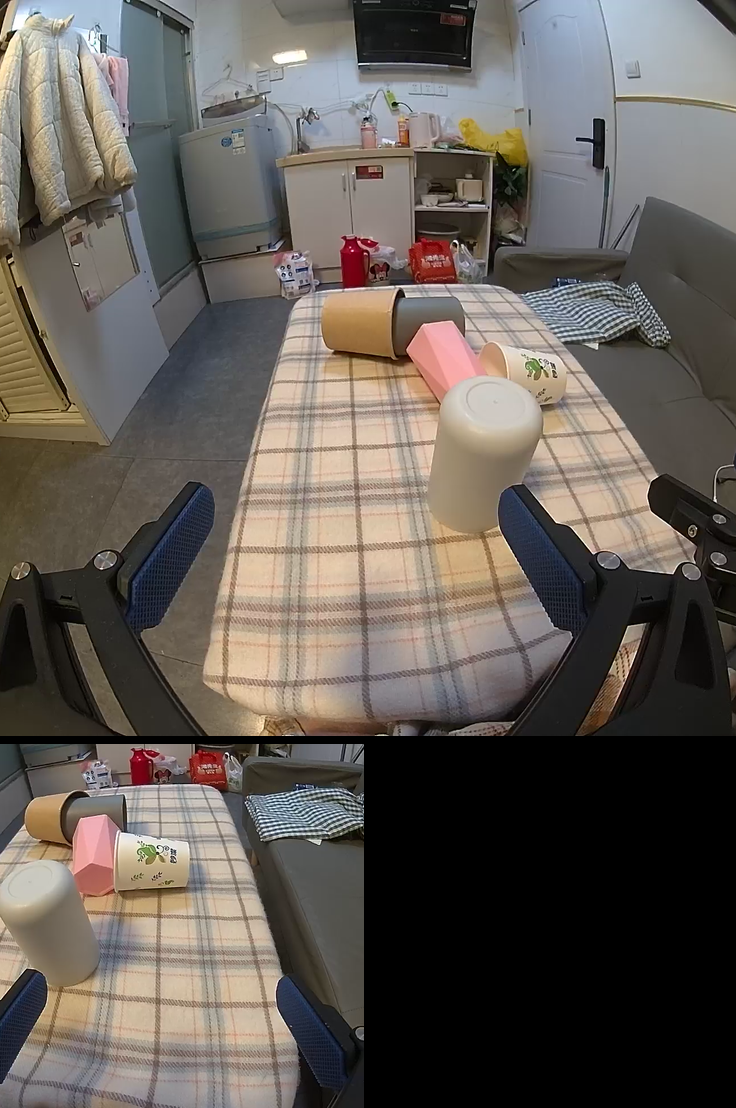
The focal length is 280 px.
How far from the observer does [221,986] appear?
0.243m

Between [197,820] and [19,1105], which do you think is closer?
[19,1105]

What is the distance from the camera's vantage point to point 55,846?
398mm

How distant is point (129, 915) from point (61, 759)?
187.0 cm

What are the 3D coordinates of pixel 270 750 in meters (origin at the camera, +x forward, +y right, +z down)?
(1.806, 0.740, -1.376)

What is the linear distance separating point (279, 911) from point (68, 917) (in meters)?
0.630

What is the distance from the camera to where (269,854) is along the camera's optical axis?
0.781m

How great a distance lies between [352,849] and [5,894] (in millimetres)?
910

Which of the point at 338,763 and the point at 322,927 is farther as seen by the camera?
the point at 338,763

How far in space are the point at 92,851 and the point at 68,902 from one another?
12.0 centimetres

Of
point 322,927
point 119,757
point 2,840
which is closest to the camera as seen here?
point 322,927

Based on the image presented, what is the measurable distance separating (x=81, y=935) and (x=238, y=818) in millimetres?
1474

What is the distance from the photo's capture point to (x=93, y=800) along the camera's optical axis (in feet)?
1.150

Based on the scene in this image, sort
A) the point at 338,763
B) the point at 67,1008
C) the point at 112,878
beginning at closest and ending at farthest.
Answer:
the point at 67,1008 → the point at 112,878 → the point at 338,763

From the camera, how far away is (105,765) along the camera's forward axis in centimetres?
160.3

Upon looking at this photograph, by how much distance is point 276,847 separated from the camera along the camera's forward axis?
2.467 ft

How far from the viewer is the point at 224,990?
24.0 centimetres

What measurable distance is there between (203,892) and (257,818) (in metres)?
0.630

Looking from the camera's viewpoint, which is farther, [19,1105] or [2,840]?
[2,840]

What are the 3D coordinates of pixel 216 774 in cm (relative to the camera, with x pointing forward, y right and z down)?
(162.3, 24.4, -99.3)

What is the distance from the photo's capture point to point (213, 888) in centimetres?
32.9

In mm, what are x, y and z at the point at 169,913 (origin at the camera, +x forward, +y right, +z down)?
(304, -14, -14)

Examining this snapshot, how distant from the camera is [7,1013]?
0.250 ft
